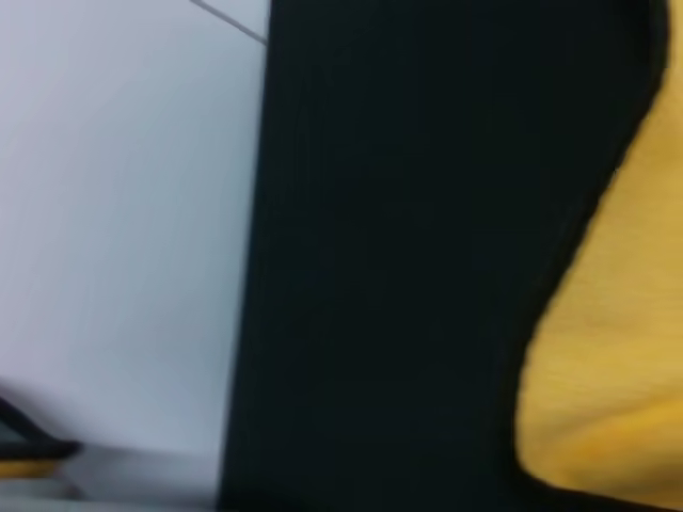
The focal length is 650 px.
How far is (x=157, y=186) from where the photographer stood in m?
0.36

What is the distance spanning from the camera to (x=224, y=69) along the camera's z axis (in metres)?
0.41
